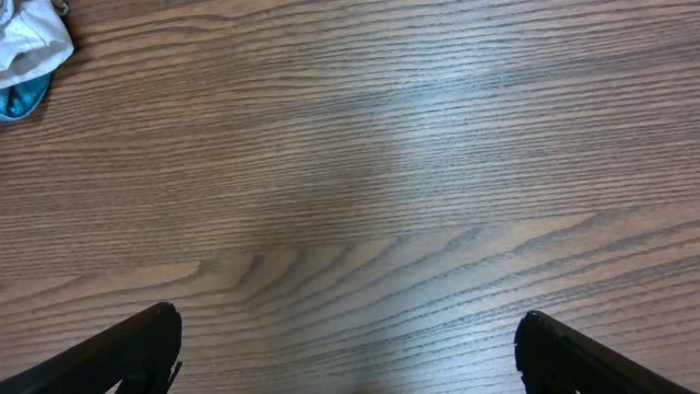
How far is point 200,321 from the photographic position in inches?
9.58

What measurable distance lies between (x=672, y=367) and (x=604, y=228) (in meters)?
0.10

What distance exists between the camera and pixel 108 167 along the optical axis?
0.23 m

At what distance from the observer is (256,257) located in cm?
23.4

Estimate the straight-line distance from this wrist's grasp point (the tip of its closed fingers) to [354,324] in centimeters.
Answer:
14.8

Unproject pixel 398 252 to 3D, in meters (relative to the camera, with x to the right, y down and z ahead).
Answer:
(0.030, 0.034, 0.226)

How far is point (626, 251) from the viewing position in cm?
21.4

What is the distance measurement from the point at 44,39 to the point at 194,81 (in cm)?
7.9

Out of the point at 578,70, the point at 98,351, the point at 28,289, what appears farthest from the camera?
the point at 28,289

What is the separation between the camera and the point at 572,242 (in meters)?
0.22

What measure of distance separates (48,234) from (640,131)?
0.39m

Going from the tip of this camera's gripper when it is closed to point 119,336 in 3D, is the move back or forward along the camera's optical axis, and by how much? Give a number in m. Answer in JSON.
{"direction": "back", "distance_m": 0.023}

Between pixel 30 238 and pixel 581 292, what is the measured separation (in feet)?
1.22

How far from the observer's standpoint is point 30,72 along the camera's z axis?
0.21 metres

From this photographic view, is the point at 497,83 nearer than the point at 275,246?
Yes

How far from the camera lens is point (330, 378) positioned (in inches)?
9.49

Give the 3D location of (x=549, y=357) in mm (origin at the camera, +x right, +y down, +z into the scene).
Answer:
(46, 37, 81)

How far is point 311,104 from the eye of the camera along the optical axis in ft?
0.72

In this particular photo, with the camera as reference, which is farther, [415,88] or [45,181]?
[45,181]

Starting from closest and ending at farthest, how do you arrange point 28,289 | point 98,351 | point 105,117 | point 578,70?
point 98,351
point 578,70
point 105,117
point 28,289

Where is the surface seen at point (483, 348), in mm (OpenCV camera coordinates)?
(86, 98, 229)

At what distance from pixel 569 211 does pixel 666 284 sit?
0.07 metres

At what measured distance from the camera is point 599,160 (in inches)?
8.20

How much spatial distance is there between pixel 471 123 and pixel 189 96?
176 mm

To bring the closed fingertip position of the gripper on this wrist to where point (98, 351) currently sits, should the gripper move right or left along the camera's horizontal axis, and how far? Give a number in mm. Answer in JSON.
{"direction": "left", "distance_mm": 46}

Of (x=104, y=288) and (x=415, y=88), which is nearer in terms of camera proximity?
(x=415, y=88)

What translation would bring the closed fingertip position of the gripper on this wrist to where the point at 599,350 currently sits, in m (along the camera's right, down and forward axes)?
(0.050, -0.004, -0.026)
